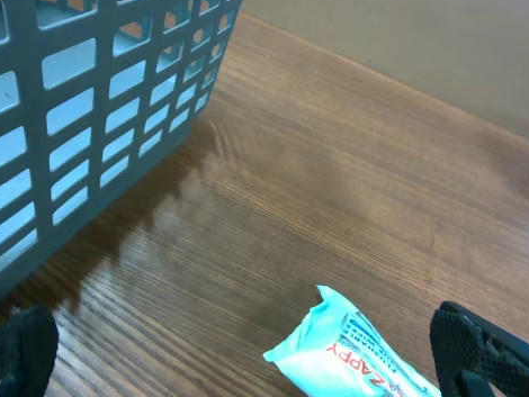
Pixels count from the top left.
Are the gripper fingertips closer than 10 inches to the bright candy bag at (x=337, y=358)?

Yes

left or right of the gripper, the basket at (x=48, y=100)?

Left

Looking at this wrist-camera photo, should the end effector go up or down to be pointed right at the basket?

Up

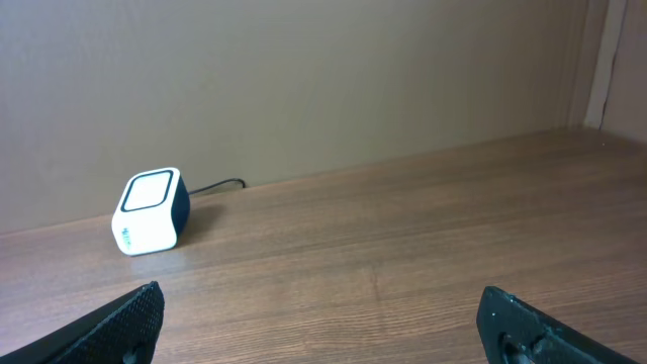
Are the gripper fingertips closer than 41 inches to the white barcode scanner?

Yes

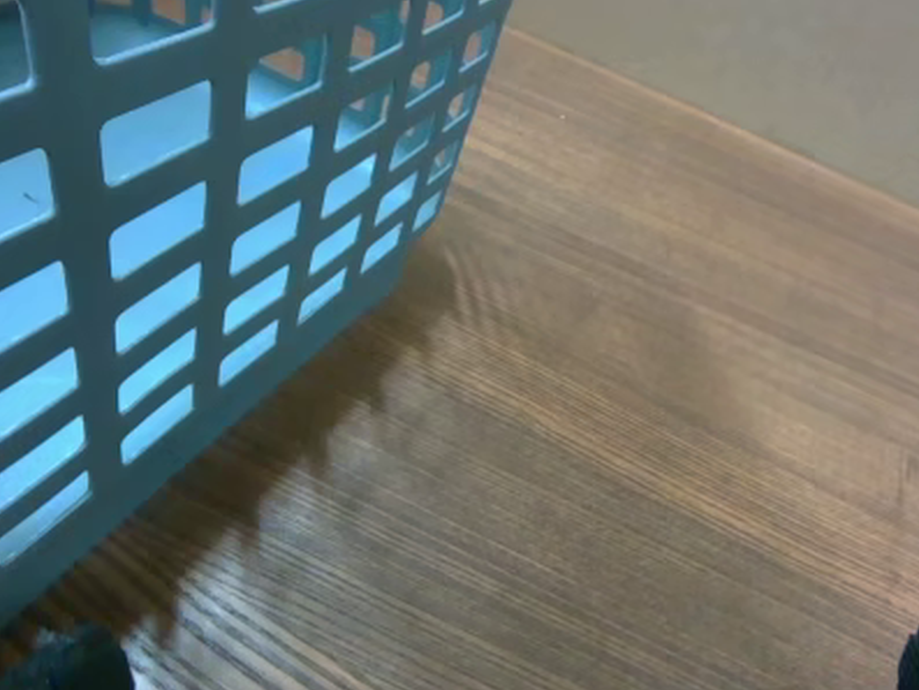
Are the gripper fingertips closer than 8 inches to the basket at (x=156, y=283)?

Yes

